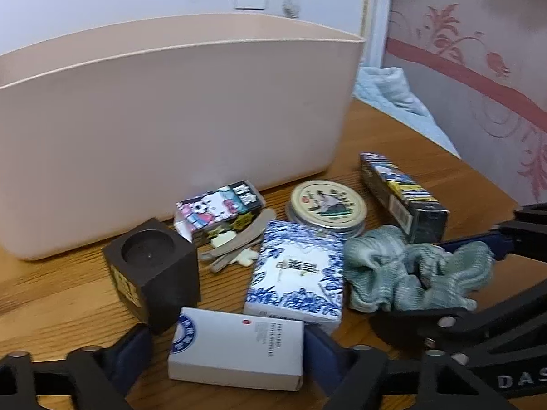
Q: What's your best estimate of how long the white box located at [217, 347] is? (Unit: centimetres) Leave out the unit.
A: 5.7
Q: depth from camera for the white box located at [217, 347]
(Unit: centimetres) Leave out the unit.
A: 14.4
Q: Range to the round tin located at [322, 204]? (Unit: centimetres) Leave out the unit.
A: 21.5
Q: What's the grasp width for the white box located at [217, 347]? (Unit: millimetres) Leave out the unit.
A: 33
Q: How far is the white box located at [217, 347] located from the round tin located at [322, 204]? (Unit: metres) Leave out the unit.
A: 0.122
